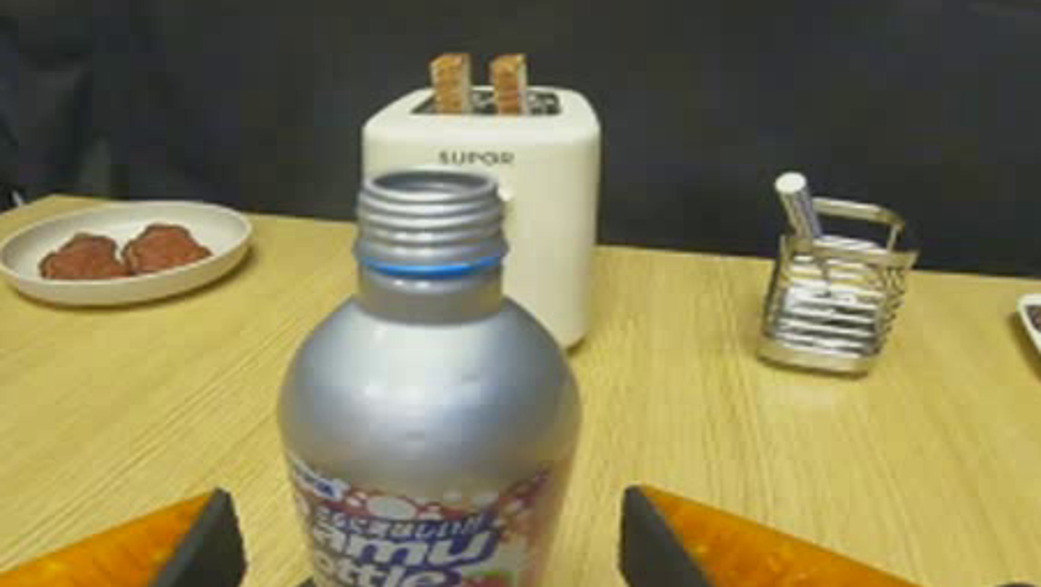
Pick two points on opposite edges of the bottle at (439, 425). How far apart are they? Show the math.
Actual size ~ 6.5 cm
Edge pixels: (280, 425), (578, 425)
Size in pixels = 578 - 280 = 298 px
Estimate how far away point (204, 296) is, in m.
0.511
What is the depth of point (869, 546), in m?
0.251
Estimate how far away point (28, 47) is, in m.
0.798
